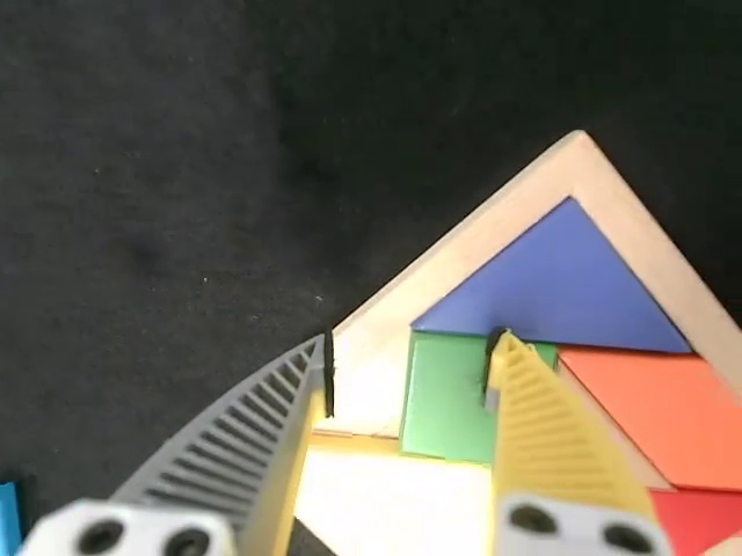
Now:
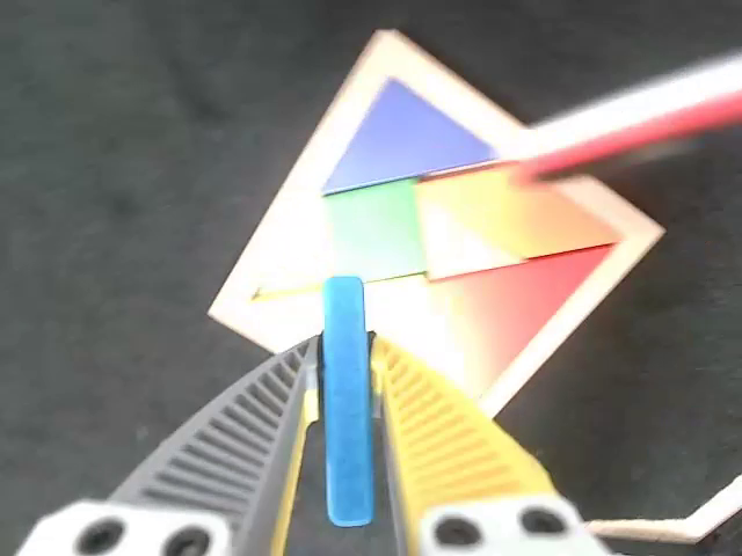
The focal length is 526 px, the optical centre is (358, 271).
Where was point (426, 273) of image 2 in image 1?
hidden
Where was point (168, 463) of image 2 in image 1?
on the gripper
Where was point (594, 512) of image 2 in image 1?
out of view
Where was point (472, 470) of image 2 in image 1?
on the gripper
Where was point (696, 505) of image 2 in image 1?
out of view
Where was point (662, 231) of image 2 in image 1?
out of view
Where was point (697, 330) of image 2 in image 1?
out of view
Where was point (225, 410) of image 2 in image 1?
on the gripper
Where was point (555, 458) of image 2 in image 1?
out of view
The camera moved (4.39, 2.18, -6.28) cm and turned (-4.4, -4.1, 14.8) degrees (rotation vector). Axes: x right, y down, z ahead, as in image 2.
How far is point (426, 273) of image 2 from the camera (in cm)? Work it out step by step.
Match in image 1: hidden, so can't triangulate
Depth by eye ~ 20.0 cm
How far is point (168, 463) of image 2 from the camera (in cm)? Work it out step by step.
Match in image 1: it moves with the camera, so can't triangulate
Depth by eye ~ 8.6 cm
